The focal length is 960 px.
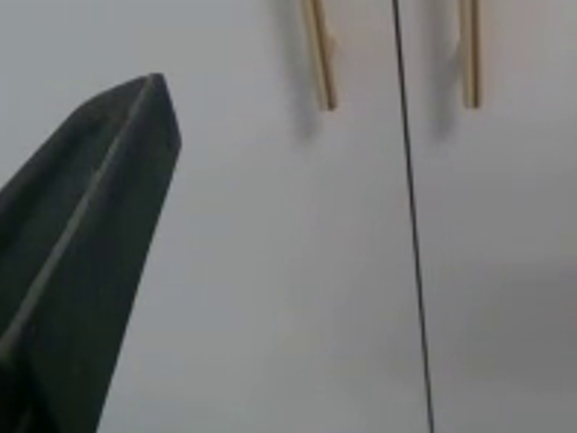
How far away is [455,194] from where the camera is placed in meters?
0.560

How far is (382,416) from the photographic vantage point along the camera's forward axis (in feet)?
2.396

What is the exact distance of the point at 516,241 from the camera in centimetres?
58.4

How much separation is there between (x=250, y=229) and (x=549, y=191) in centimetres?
18.2

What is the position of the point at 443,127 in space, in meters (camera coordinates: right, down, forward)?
(0.087, -0.050, 0.524)

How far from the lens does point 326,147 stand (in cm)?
54.4

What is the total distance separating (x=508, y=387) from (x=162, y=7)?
0.380 m

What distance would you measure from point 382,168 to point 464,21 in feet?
0.371

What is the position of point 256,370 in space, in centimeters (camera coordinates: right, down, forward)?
(-1.9, 10.8, 69.9)

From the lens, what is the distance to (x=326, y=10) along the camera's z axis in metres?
0.479

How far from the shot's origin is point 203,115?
535 mm

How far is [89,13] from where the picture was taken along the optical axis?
1.631ft

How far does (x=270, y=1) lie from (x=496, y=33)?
0.378 ft

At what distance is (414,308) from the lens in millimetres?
638

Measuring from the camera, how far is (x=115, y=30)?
0.502 m

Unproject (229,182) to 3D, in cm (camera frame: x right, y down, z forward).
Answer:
(-3.2, -2.0, 57.0)
